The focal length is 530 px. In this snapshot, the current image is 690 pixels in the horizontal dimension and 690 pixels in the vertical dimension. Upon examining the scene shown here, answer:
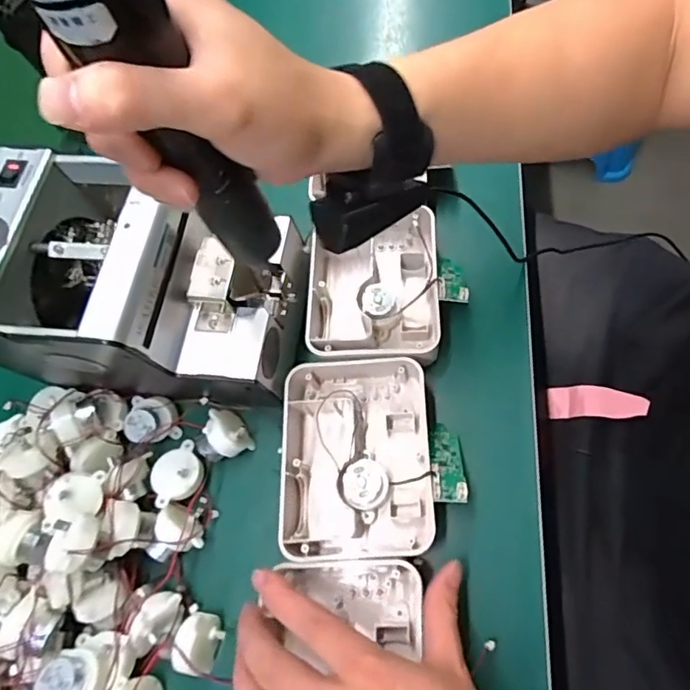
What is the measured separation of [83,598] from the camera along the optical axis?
0.38m

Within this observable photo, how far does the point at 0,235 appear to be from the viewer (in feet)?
1.11

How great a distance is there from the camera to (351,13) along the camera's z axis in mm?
553

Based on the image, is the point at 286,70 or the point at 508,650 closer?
the point at 286,70

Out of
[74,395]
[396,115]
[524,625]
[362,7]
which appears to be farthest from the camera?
[362,7]

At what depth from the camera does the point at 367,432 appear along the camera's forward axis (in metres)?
0.41

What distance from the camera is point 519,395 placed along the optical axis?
0.43 m

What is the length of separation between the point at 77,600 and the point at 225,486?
0.341ft

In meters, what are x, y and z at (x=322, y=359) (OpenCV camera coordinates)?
(-0.013, 0.008, 0.397)

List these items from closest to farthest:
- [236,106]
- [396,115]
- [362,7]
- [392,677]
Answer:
[236,106], [396,115], [392,677], [362,7]

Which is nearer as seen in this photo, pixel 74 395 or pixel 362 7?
pixel 74 395

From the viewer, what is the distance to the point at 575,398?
1.666 feet

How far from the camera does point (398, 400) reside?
1.349ft

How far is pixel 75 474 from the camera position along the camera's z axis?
1.278 ft

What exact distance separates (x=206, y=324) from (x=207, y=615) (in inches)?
7.29

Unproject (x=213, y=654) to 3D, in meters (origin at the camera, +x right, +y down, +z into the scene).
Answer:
(-0.080, 0.197, 0.386)

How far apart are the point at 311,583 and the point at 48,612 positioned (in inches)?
6.16

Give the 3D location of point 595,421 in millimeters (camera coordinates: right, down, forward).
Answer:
(239, 70, 487)

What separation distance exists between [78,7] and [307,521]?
32.2cm

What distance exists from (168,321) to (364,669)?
0.761ft

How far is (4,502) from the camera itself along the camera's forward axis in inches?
15.14

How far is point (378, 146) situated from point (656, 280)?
39.8 cm

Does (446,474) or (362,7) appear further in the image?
(362,7)
